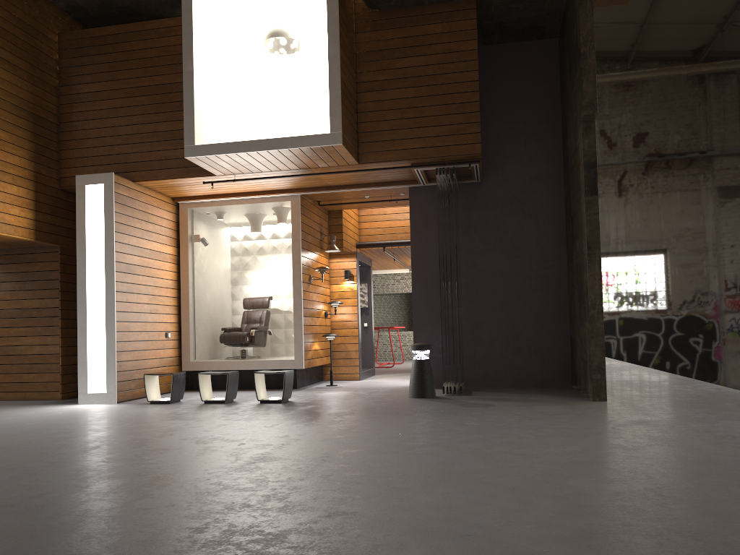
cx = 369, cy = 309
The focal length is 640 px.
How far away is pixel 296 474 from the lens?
3.86 meters

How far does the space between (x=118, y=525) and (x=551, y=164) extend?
8070mm

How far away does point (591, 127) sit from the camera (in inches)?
287

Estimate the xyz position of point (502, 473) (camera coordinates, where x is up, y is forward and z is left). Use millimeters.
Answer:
(-956, 3725, -772)

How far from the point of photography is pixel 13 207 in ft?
27.4

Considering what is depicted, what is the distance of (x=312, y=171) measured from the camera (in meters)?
8.73

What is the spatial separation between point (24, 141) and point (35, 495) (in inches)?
263

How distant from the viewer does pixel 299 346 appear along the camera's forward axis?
9.81m

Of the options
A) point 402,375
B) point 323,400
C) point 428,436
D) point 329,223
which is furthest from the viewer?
point 402,375

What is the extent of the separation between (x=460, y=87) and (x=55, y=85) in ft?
19.1

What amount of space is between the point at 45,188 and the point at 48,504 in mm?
6900

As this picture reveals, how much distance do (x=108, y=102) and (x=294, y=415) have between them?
5603mm

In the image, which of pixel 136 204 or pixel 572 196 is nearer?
pixel 572 196

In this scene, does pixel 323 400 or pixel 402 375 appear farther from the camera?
pixel 402 375

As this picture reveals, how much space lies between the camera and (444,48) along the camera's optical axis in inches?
325

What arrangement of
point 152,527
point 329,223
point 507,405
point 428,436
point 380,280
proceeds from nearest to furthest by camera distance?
1. point 152,527
2. point 428,436
3. point 507,405
4. point 329,223
5. point 380,280

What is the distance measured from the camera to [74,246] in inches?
377

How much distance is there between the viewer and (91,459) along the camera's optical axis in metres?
4.51

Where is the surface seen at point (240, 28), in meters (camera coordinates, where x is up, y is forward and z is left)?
(4.15, 9.45, 1.92)

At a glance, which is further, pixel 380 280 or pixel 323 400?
pixel 380 280

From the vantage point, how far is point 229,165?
829 centimetres

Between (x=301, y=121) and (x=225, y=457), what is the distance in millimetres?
6240

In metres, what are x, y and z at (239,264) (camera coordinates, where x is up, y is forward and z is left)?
(0.84, 11.83, 2.41)
